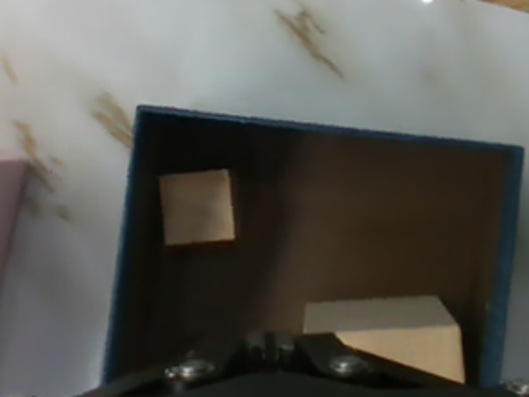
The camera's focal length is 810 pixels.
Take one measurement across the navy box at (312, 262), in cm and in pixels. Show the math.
Actual size ≈ 14.7 cm
Endpoints: (122, 242), (508, 284)
Size in the image = √((508 − 122)² + (284 − 242)²) = 388 px
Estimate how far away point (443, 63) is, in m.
0.370
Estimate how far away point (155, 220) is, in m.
0.348
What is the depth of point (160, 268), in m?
0.369
